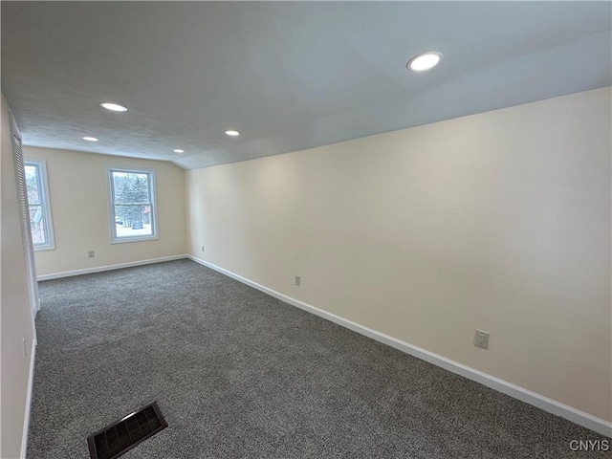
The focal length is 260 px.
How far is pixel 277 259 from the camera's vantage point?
3.73 m

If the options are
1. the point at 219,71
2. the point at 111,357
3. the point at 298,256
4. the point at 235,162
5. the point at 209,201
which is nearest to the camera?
the point at 219,71

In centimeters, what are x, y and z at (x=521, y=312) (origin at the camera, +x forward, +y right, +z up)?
(182, 152, -58)

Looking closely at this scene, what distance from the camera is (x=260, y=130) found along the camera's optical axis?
9.30 feet

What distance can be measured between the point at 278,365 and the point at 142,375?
1.10 meters

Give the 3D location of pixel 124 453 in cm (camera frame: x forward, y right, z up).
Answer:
(146, -102, -127)

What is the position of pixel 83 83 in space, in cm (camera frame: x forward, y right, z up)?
(173, -149, 98)

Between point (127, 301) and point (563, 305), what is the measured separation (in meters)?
4.58

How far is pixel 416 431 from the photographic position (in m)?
1.62

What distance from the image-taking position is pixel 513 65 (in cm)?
145

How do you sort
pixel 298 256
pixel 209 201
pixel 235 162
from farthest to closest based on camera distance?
pixel 209 201, pixel 235 162, pixel 298 256

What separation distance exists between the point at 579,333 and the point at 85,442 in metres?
3.09

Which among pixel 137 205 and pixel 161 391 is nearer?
pixel 161 391

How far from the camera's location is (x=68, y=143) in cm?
380

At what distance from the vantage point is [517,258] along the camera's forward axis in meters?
1.80

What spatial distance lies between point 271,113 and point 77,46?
4.29 ft

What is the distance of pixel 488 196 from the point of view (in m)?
1.89

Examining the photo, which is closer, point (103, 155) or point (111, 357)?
point (111, 357)

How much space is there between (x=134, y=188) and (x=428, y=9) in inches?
228

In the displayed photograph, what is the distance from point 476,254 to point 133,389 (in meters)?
2.80

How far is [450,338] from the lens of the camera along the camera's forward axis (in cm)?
217

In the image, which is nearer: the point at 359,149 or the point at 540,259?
the point at 540,259

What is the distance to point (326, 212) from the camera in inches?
118
